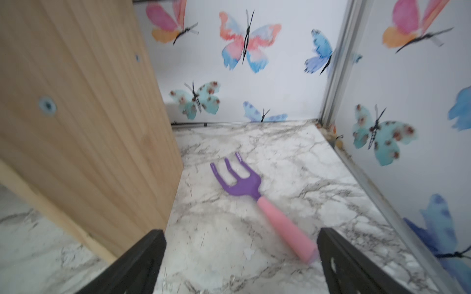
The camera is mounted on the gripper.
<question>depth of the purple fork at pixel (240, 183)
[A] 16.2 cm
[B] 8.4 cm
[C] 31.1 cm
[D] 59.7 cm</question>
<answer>C</answer>
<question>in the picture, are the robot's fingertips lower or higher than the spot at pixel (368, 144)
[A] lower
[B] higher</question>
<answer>A</answer>
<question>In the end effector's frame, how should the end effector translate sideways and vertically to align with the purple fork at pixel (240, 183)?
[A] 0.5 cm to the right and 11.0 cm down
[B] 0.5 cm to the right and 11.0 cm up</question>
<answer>A</answer>
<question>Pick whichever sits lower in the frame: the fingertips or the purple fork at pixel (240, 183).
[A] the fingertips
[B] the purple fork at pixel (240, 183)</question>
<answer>A</answer>
